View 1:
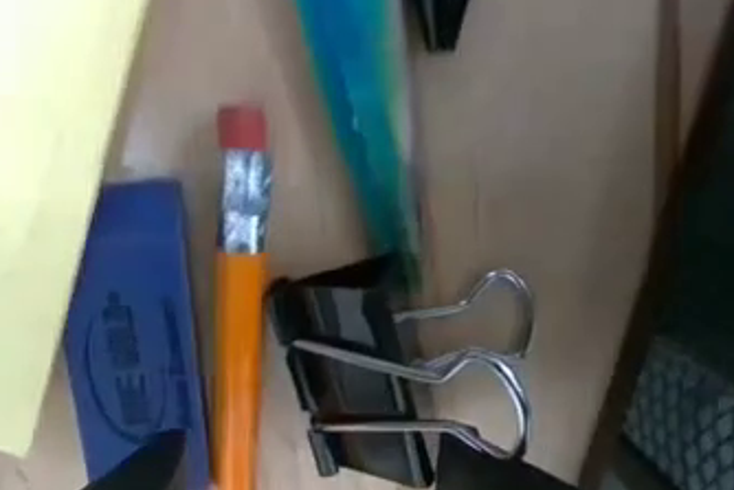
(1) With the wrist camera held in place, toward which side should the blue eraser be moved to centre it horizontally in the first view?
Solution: Right.
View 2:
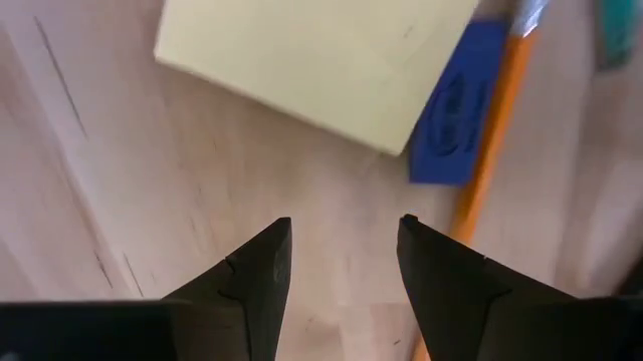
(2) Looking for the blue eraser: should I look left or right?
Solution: Right.
